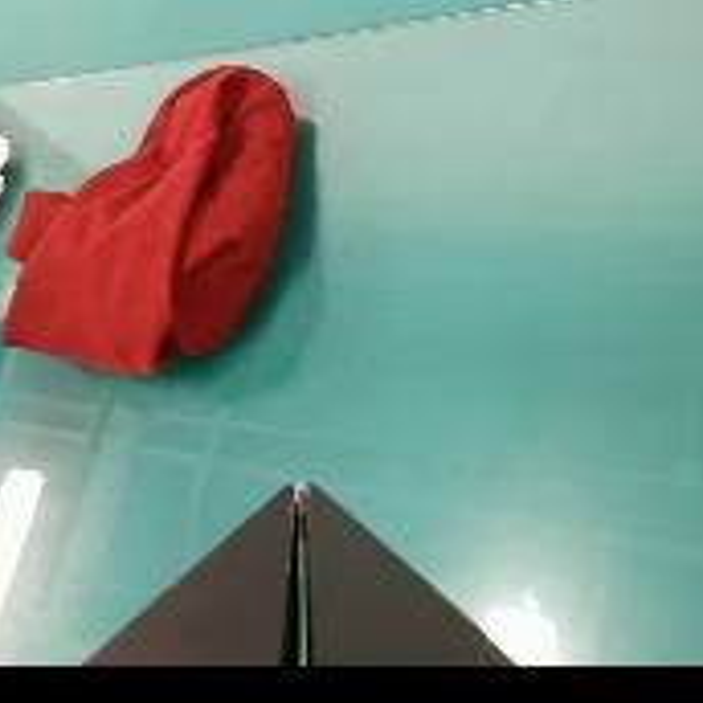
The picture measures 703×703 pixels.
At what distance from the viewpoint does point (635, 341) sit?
1.676 feet

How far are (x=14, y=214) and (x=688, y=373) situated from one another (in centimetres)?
58.3

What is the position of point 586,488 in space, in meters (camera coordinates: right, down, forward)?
(0.118, 0.070, 0.490)

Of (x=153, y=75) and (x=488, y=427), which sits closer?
(x=488, y=427)

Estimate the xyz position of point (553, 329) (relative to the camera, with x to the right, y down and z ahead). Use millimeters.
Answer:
(111, -12, 535)

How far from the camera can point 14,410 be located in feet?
2.344

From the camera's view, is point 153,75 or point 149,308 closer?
point 149,308

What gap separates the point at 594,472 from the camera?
49.2cm

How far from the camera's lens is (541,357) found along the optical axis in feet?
1.742

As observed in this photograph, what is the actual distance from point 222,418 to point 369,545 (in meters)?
0.487

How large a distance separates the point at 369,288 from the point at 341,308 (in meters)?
0.023

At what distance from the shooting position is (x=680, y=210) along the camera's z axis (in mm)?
530

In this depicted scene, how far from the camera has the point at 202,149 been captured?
58.1 centimetres

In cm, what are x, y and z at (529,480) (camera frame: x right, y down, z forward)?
(9.3, 6.8, 50.5)

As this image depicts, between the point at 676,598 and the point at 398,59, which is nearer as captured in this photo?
the point at 676,598

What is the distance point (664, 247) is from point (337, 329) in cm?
19.6

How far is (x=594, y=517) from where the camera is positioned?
48.3 cm

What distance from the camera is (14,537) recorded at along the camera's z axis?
661mm

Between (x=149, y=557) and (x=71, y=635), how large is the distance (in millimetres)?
76

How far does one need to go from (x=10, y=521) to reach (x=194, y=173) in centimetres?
29.7

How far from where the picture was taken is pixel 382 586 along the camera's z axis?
12.2cm
